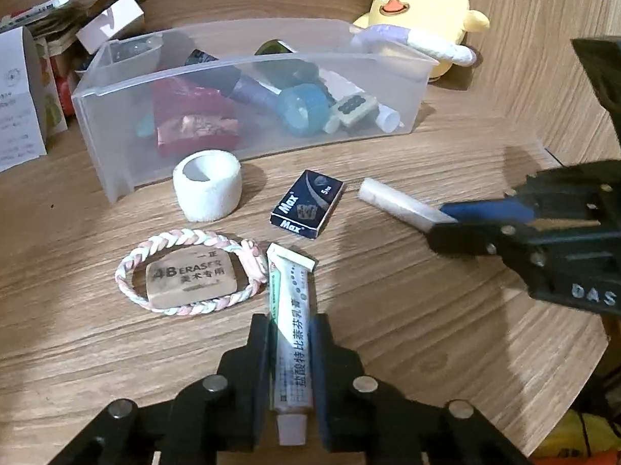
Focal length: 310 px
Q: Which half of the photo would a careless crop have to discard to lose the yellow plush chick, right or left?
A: right
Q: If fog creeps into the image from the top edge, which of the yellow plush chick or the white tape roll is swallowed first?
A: the yellow plush chick
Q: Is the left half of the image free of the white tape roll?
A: no
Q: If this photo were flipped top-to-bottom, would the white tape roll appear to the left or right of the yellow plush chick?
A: left
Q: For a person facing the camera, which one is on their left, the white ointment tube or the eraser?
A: the white ointment tube
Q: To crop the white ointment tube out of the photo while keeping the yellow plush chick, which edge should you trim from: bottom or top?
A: bottom
